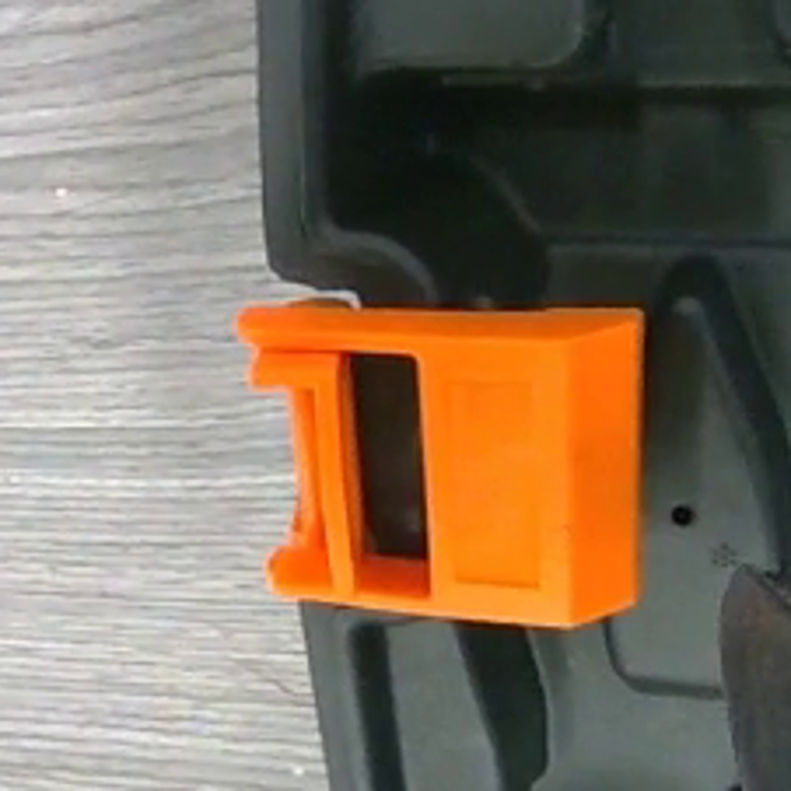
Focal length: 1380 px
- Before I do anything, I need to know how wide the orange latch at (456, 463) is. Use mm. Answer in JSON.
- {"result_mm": 41}
